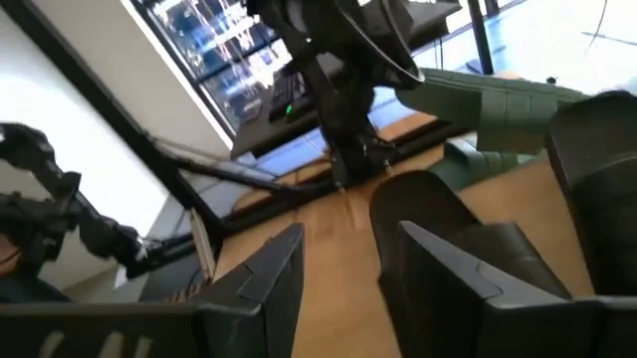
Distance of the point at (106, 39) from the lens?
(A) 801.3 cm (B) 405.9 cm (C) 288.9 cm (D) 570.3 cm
(C)
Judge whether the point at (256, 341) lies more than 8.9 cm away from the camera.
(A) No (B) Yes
(A)
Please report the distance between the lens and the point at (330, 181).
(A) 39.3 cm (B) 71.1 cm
(B)
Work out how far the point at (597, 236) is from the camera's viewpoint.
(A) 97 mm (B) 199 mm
(B)
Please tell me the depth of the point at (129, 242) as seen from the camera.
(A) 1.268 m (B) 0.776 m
(B)
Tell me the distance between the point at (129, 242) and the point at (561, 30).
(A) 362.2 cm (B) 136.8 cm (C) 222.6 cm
(A)
